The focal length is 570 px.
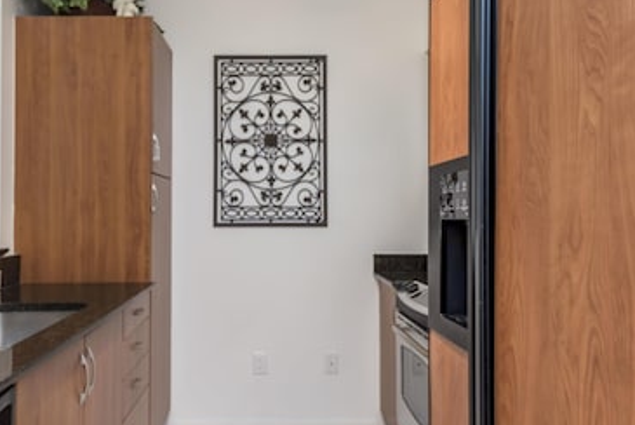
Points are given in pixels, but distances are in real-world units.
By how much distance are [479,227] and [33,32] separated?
224 cm

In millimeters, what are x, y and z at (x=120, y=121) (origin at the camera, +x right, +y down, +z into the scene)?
(-857, -400, 2445)

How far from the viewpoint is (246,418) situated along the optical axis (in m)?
3.12

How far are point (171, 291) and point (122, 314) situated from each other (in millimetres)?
958

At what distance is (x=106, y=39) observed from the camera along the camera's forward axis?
242cm

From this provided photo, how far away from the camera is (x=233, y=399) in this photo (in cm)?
312

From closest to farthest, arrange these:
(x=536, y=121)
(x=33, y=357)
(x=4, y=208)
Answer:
(x=536, y=121) → (x=33, y=357) → (x=4, y=208)

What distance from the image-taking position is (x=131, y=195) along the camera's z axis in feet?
8.08

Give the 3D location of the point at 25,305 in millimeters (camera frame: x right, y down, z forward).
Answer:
(-1036, 326, 2027)

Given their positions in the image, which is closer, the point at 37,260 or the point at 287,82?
the point at 37,260

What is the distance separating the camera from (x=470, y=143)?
943 mm

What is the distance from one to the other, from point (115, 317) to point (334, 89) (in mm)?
1691

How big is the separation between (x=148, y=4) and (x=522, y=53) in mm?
2698

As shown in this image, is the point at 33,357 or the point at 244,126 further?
the point at 244,126

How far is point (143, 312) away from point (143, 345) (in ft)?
0.47

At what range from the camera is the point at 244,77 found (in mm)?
3047

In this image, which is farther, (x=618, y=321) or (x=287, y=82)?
(x=287, y=82)

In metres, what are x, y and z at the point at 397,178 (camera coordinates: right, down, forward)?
(0.43, -0.19, 3.13)

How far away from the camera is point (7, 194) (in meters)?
2.41

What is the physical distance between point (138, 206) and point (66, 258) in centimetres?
38

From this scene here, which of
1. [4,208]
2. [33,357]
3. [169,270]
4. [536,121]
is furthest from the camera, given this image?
[169,270]

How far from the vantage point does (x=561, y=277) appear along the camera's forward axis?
713 millimetres

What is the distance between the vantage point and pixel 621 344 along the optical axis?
1.94 ft
